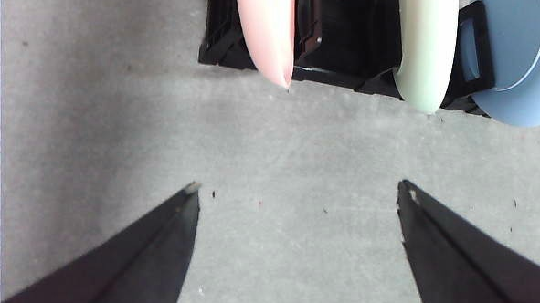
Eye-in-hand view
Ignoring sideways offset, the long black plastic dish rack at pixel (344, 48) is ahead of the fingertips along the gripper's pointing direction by 33.2 centimetres.
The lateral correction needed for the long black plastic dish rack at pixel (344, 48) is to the right.
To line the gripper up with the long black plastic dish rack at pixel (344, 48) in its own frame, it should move 4.7 centimetres right and 3.8 centimetres down.
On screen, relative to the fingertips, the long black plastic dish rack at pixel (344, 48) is higher.
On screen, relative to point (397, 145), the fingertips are lower.
